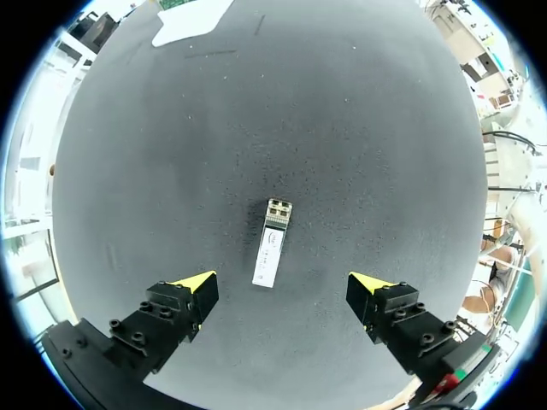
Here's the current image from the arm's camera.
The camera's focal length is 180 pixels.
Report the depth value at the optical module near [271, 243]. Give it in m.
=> 0.106m
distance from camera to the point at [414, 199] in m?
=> 0.115m
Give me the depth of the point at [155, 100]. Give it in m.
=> 0.104m
